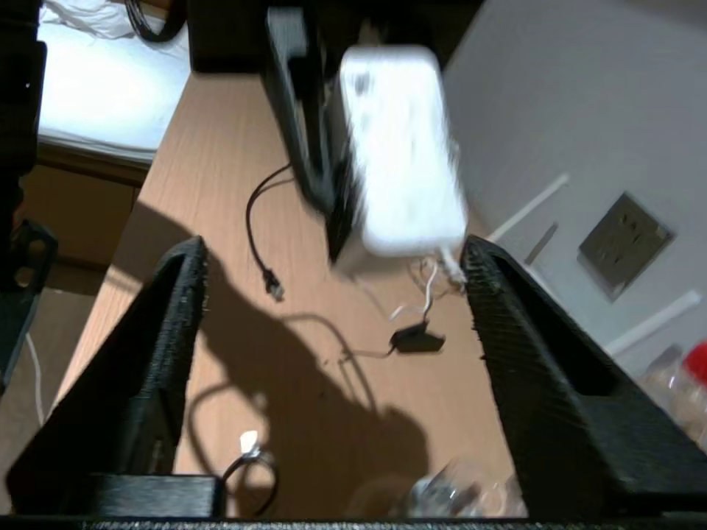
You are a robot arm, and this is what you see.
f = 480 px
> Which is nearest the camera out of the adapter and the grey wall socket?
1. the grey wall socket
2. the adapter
2. the adapter
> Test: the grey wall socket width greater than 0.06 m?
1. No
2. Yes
2. Yes
